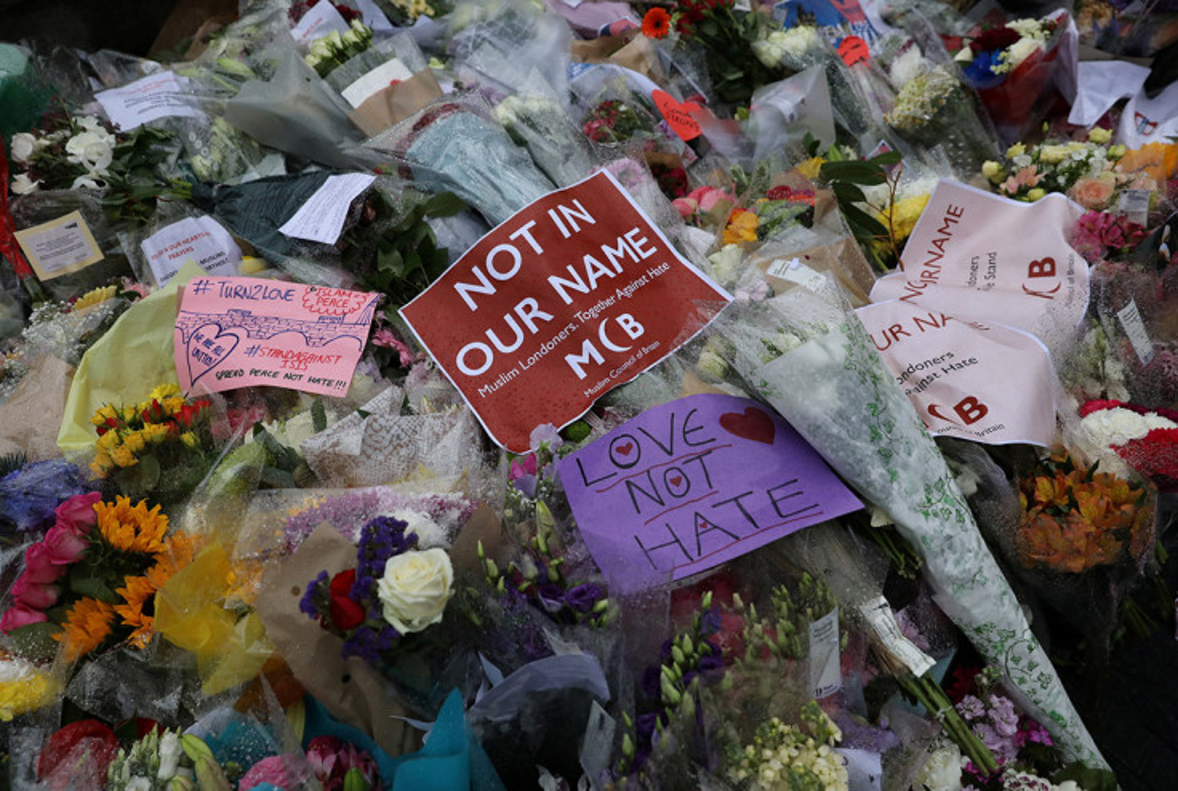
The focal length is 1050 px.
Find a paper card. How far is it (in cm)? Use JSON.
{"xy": [560, 309], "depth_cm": 130.9}
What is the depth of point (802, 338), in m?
1.061
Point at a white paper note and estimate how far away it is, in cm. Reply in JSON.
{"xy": [148, 101], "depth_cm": 175.1}
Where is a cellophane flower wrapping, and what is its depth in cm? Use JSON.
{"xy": [895, 479], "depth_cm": 105.6}
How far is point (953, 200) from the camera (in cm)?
139.8
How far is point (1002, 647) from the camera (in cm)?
110.6
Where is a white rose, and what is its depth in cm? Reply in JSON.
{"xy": [415, 590], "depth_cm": 87.5}
